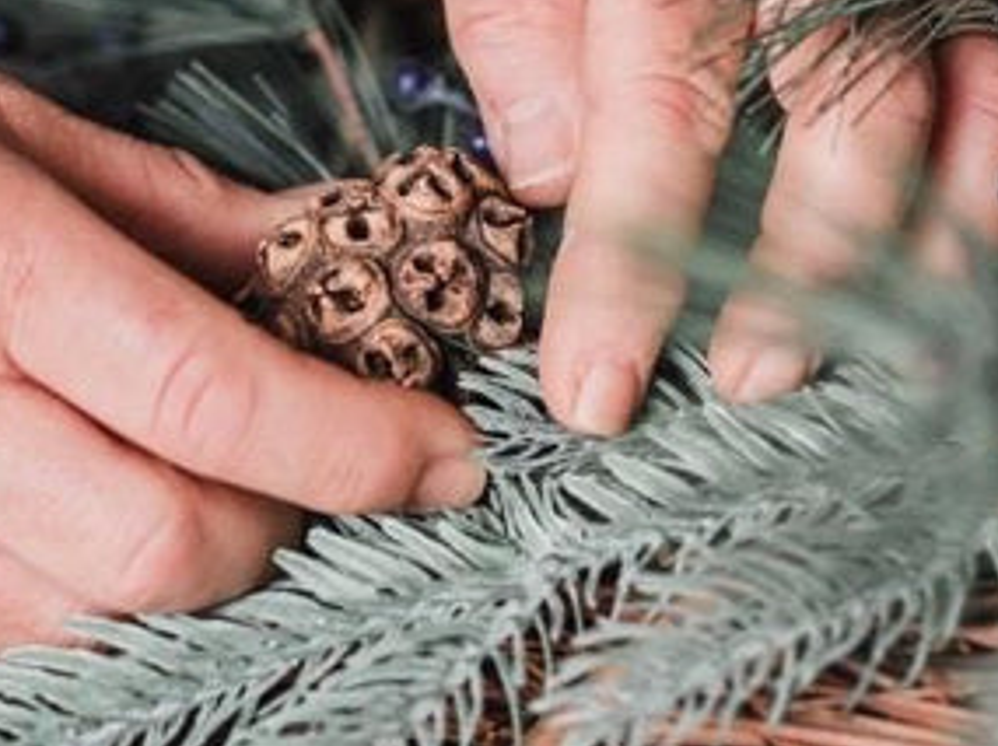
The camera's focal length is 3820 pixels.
What's the minimum gripper opening that fits around the brown seed pod at <400, 267>? Reply in plain English. I'd put it at 1.7 inches.
